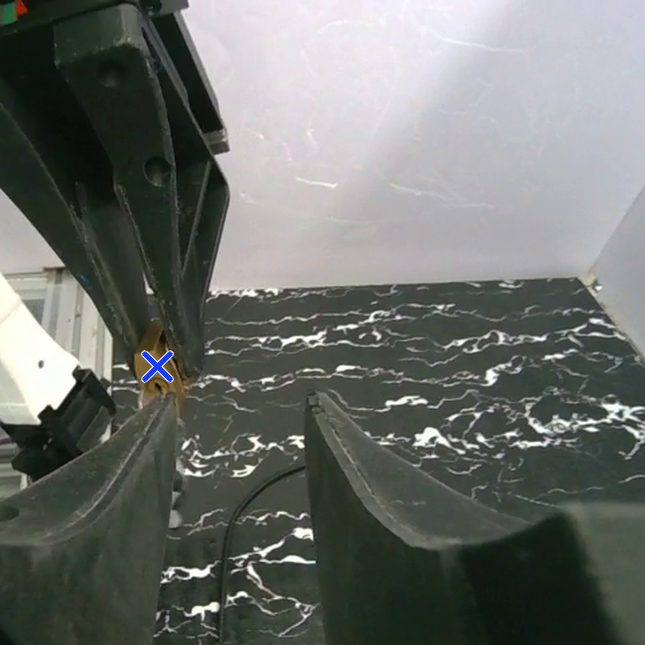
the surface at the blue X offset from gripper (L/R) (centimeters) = left 2.9
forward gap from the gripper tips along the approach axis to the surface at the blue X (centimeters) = 4.0
